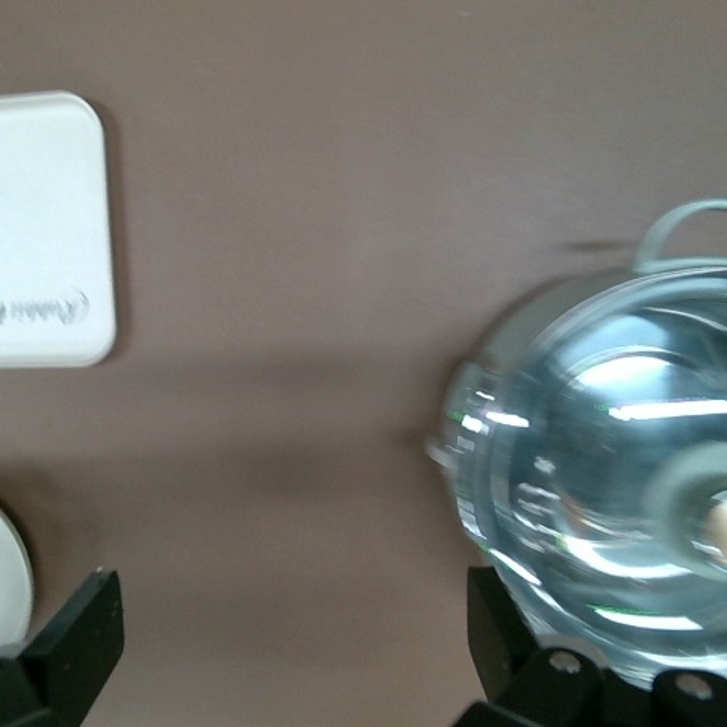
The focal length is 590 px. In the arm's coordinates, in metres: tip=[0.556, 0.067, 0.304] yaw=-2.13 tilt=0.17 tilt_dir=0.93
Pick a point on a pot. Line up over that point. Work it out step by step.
Pot: at (624, 453)
Spot straight below the gripper: (382, 401)
Error right in the picture ≈ 0.170 m
Error up in the picture ≈ -0.026 m
Picture right, in the arm's axes = (cos(yaw), sin(yaw)) = (cos(-2.13), sin(-2.13)) = (-0.531, -0.848)
Picture up, in the arm's axes = (-sin(yaw), cos(yaw)) = (0.848, -0.531)
Move = error right × picture right + error up × picture up = 0.170 × (-0.531, -0.848) + (-0.026) × (0.848, -0.531) = (-0.112, -0.130) m
Target = tip + move = (0.556, 0.067) + (-0.112, -0.130) = (0.444, -0.063) m
Distance to move = √((-0.112)² + (-0.130)²) = 0.172 m
Already lined up (within 0.02 m)? 0.172 ≥ 0.02, so no
